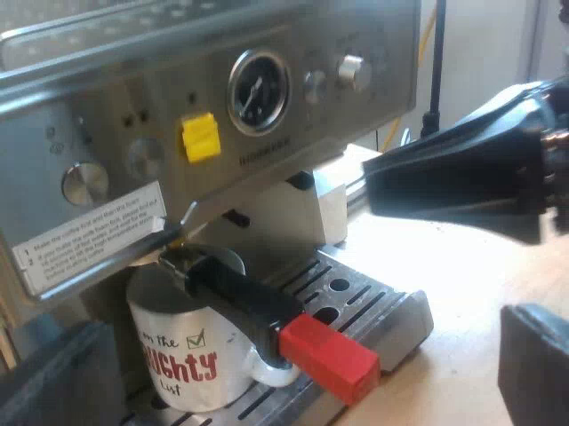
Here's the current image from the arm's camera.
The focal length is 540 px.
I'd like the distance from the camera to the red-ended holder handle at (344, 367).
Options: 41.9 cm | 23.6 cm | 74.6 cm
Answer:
23.6 cm
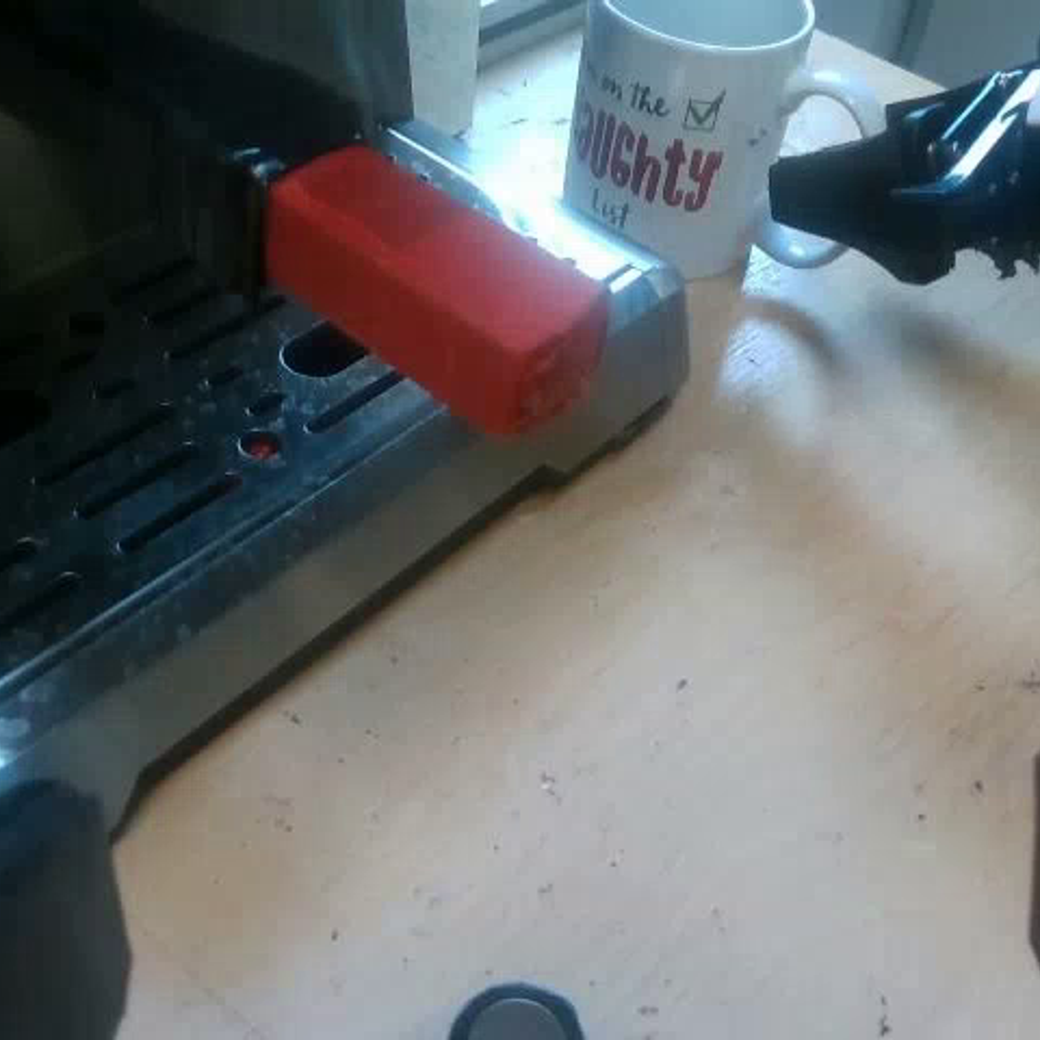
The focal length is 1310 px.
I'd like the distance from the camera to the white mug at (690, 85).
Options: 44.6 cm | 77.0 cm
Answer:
44.6 cm
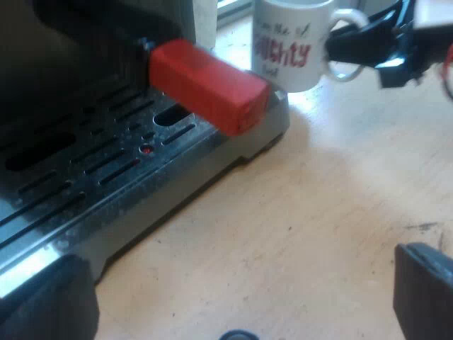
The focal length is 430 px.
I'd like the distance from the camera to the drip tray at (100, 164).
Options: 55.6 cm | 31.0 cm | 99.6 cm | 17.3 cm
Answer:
31.0 cm
